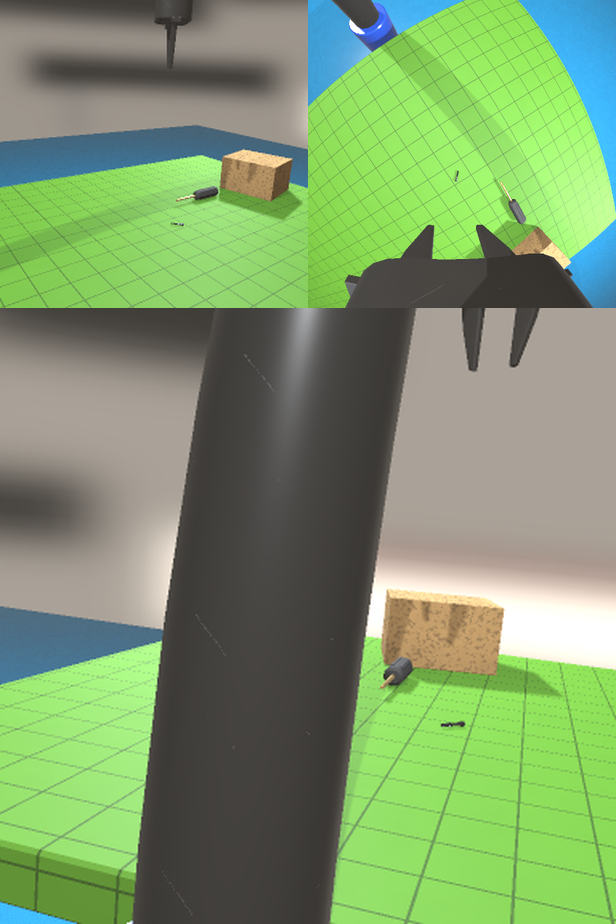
**Question:** Quick one: depth of the screwdriver seen at (515, 208)?
A: 23.8 centimeters
B: 41.1 centimeters
**Answer:** B: 41.1 centimeters

**Question:** Estimate depth: point (444, 20).
A: 23.6 centimeters
B: 36.0 centimeters
**Answer:** B: 36.0 centimeters

**Question:** In this photo, does point (408, 214) lie less than 90 centimeters from the point the shot was taken from?
A: Yes
B: No
**Answer:** A: Yes

**Question:** Can you tell how far point (334, 56) is from the camera?
A: 64.7 centimeters
B: 162.6 centimeters
C: 102.6 centimeters
D: 257.8 centimeters
**Answer:** C: 102.6 centimeters

**Question:** From the camera, how far is point (351, 267)?
A: 41.6 centimeters
B: 60.1 centimeters
**Answer:** A: 41.6 centimeters

**Question:** Is point (594, 125) or is point (349, 156) the farther one from the camera?
A: point (594, 125)
B: point (349, 156)
**Answer:** A: point (594, 125)

